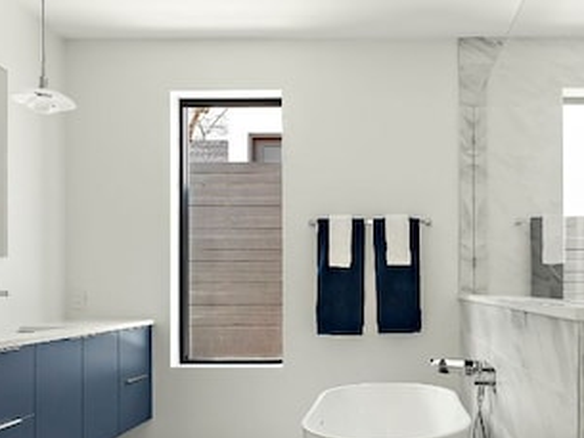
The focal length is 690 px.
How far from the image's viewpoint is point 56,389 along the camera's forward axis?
9.10ft

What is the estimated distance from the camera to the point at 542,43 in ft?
6.97

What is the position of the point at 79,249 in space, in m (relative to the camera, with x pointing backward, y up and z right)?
(-4.03, -0.18, -1.16)

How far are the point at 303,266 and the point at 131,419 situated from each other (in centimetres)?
119

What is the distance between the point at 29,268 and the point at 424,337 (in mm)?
2071

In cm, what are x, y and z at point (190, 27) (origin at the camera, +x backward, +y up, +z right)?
(-386, 100, -52)

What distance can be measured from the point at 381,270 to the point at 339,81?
3.54ft

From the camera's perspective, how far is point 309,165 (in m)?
3.88

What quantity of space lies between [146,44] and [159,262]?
1216 mm

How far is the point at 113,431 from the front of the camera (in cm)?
331

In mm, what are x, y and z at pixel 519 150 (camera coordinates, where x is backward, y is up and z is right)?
(-2452, 252, 832)

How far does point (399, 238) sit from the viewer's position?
364 centimetres

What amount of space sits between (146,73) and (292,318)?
5.20 ft

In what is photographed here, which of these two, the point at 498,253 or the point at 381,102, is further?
the point at 381,102

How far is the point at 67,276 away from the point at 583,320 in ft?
10.7

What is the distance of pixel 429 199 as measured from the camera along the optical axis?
375 centimetres

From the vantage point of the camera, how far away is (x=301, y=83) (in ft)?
12.9

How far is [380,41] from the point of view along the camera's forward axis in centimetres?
389

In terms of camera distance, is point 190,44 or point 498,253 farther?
point 190,44

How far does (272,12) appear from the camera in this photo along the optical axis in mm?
3597

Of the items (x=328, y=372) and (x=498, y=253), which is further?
(x=328, y=372)
